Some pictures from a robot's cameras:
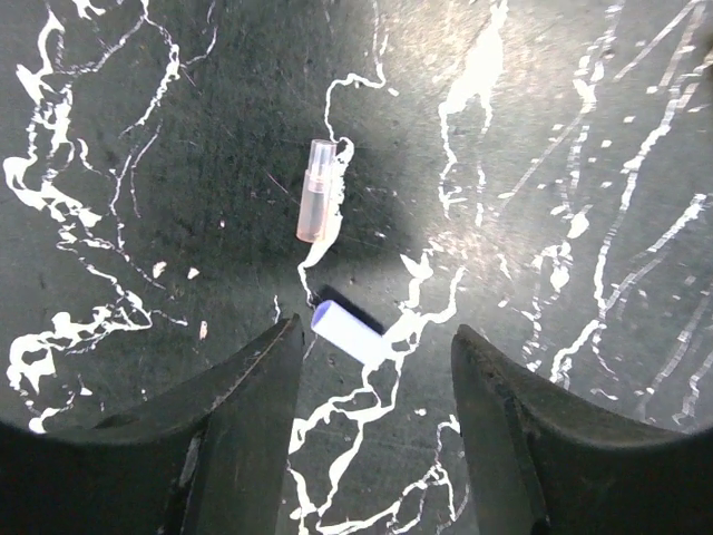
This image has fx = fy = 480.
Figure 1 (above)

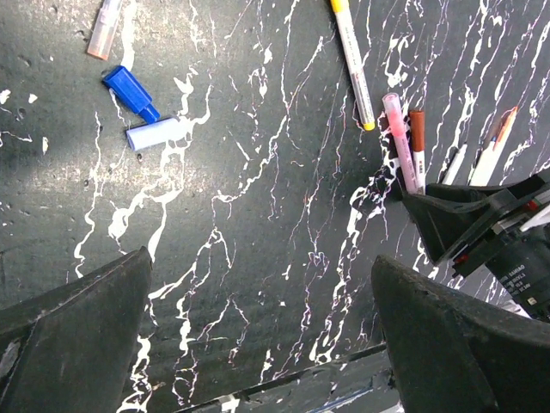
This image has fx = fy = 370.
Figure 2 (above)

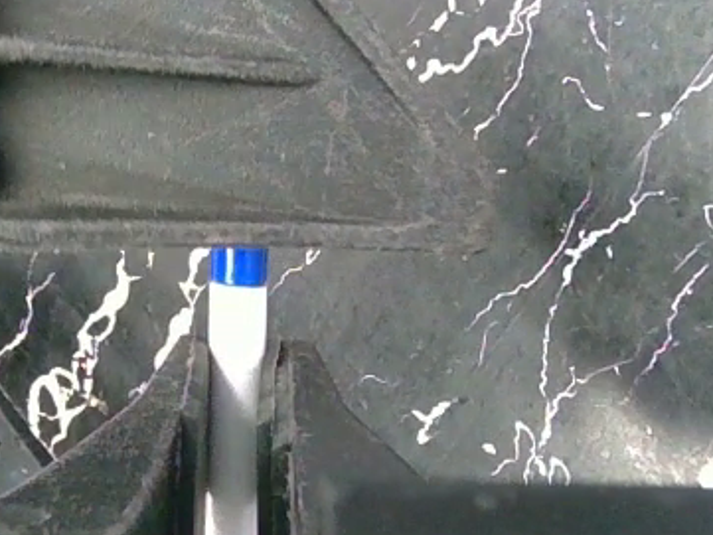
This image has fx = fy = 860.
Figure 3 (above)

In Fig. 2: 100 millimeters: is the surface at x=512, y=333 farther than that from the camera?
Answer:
Nope.
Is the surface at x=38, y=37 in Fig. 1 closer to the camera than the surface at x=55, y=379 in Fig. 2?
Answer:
Nope.
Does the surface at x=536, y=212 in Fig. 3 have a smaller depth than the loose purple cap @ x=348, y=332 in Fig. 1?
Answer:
Nope.
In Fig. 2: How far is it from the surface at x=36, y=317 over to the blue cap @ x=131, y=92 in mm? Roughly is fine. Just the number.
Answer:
149
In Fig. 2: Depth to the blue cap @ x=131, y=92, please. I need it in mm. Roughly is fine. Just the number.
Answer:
198
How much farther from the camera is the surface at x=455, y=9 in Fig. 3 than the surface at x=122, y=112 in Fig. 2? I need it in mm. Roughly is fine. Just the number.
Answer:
36
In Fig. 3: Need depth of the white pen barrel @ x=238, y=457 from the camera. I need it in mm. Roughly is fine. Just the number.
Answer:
134
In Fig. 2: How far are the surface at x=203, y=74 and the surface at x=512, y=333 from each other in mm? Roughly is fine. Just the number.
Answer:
211
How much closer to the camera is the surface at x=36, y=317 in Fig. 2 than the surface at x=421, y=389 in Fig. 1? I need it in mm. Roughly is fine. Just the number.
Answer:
125
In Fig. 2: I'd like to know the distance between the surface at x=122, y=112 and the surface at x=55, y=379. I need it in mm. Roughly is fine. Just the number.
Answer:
164
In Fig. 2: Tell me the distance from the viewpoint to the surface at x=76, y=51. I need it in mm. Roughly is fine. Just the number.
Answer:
187
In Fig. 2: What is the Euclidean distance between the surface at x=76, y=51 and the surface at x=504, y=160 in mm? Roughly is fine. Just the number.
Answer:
510
